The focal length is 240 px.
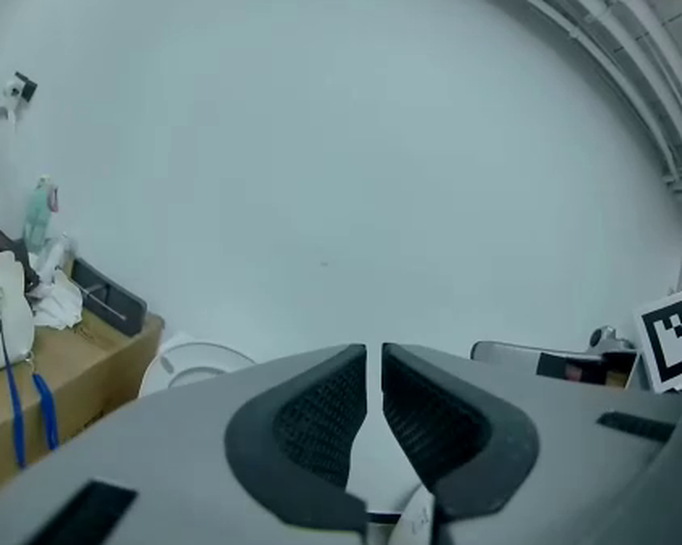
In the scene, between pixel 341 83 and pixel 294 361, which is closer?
pixel 294 361

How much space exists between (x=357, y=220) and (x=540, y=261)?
2.486 feet

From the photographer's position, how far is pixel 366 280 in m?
0.76

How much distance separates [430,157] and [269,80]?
1.991 ft

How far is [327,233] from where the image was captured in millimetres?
737

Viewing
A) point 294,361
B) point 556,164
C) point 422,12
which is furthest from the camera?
point 556,164

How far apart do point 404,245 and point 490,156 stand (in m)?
0.47

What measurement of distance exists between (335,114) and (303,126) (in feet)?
0.37

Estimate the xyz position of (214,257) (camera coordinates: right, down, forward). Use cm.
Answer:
(-39.4, -3.5, 73.5)

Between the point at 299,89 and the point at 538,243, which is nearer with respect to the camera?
the point at 299,89

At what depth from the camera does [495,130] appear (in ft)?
2.31

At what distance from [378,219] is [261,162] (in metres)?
0.41

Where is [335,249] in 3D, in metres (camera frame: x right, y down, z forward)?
(-0.018, -0.068, 0.745)

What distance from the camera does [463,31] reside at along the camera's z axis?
62.8cm

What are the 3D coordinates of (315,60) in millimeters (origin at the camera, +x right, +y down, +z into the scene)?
(-109, -703, 641)

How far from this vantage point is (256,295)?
757mm

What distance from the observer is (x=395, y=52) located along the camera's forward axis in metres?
0.64

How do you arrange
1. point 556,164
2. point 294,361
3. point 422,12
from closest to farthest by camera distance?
point 294,361, point 422,12, point 556,164

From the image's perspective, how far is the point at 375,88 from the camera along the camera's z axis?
0.67 m

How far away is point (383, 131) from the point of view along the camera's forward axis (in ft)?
2.27

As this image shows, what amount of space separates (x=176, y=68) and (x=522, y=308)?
159.3 cm

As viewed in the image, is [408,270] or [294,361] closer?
[294,361]

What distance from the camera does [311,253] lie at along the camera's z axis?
2.440 ft
